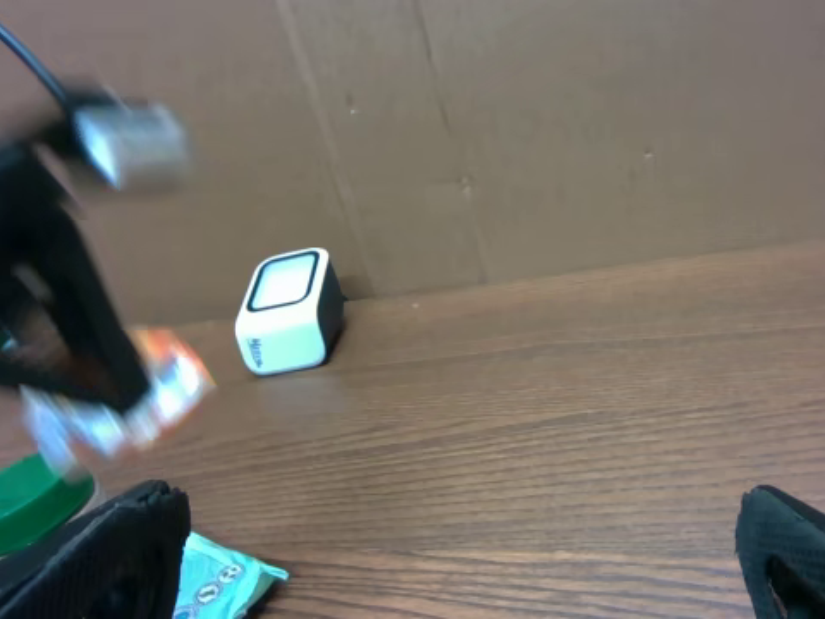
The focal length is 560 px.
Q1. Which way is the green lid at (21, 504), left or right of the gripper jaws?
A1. Left.

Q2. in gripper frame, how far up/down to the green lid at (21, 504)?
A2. Down: 16.1 cm.

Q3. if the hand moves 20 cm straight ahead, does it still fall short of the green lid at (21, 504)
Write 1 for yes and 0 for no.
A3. 0

